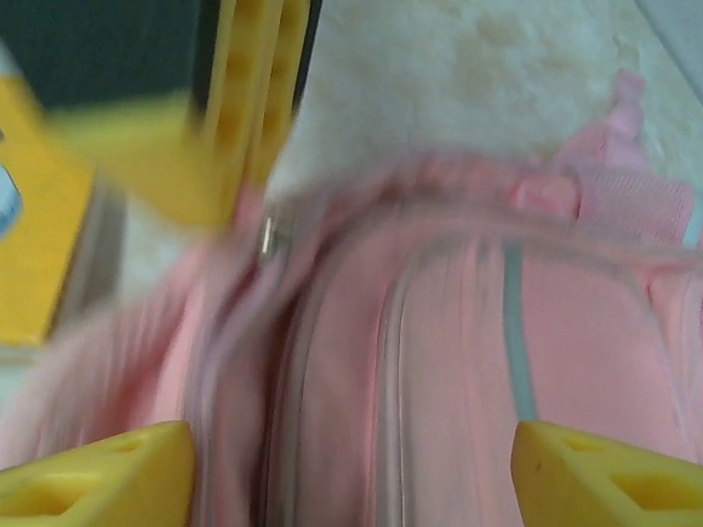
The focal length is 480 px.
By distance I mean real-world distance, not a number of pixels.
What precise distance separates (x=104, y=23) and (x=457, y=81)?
314mm

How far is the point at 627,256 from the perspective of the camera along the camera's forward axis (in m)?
0.272

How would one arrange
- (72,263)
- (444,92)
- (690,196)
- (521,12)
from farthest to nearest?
(521,12) > (444,92) > (690,196) > (72,263)

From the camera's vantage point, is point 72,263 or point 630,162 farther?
point 630,162

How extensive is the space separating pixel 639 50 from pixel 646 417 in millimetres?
374

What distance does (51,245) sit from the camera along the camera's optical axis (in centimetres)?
19.9

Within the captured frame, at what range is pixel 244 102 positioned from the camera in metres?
0.101

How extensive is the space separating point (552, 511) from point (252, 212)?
93 mm

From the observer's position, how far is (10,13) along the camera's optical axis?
0.085 meters

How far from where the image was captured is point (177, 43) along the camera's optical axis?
0.259 ft

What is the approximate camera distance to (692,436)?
0.760 ft

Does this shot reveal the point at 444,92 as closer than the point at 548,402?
No

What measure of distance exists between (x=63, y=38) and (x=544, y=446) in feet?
0.361

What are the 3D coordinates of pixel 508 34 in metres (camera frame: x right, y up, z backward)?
(0.132, 0.193, -0.400)

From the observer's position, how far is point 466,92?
35.2 centimetres

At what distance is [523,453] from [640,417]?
18.0 centimetres

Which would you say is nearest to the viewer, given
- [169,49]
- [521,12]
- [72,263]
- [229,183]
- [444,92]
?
[169,49]

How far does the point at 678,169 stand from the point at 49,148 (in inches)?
17.34

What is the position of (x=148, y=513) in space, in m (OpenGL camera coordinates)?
(-0.032, -0.039, -0.073)

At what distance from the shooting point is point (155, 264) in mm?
233

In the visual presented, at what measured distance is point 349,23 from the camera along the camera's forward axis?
0.350m

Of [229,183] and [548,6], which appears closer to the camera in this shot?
[229,183]

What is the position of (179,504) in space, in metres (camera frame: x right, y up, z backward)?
(-0.031, -0.044, -0.086)
